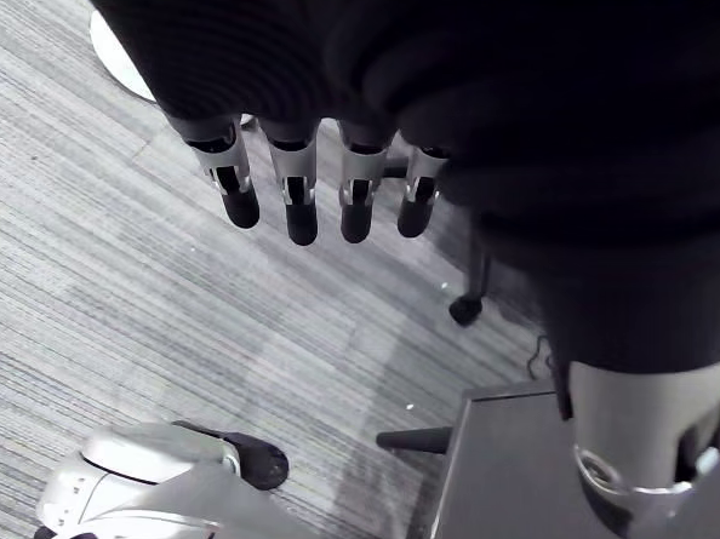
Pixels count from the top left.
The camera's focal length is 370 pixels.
**Of the spot at pixel (x=447, y=462) and the spot at pixel (x=58, y=252), which has the smaller depth?**
spot at pixel (x=447, y=462)

**How much distance separates the camera from the spot at pixel (x=3, y=154) (millimetres)? Roughly is fine.**
562

**Under 390mm from the camera, the spot at pixel (x=116, y=448)?**
yes

